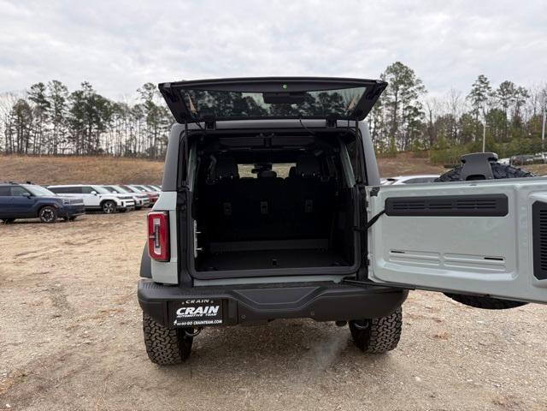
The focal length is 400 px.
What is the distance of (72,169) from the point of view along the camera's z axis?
153 ft

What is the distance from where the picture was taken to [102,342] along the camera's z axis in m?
3.87

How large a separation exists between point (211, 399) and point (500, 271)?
203 centimetres

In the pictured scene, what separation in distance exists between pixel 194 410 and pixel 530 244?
2.25m

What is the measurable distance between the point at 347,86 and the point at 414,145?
61.0 meters

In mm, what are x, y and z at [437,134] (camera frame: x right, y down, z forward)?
(25678, -11062, 63188)

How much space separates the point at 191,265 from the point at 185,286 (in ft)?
0.50

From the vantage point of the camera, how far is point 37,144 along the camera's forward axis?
66500mm

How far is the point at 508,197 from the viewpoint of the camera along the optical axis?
214cm

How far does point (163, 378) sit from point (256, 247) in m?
1.77

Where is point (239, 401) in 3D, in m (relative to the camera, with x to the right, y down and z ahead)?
(-0.23, 1.35, 2.78)

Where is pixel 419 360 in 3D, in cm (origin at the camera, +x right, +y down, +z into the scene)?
(121, 129, 335)

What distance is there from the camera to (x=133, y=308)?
15.9 ft

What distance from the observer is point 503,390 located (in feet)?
9.41

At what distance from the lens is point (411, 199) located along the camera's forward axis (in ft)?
8.38

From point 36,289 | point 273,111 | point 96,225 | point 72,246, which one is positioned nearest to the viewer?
point 273,111

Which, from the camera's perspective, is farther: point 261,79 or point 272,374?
point 272,374

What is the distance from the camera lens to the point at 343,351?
3535 mm

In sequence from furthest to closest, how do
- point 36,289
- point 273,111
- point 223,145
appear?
point 36,289
point 223,145
point 273,111

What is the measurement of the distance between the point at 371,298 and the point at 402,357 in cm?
106

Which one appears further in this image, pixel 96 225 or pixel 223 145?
pixel 96 225

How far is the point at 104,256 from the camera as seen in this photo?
8.41m
